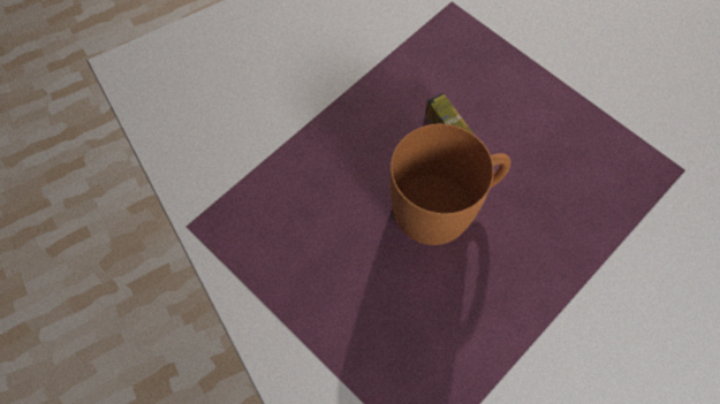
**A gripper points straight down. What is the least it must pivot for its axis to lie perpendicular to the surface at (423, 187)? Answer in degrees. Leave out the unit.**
0

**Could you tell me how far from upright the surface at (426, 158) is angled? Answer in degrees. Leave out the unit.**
5

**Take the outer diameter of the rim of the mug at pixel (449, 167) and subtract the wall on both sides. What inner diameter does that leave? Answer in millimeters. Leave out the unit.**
89

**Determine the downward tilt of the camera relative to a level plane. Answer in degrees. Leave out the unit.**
64

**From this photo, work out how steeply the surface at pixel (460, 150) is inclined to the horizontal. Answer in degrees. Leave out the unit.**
88

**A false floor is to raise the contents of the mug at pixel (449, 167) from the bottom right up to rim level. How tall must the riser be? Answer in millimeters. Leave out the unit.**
84

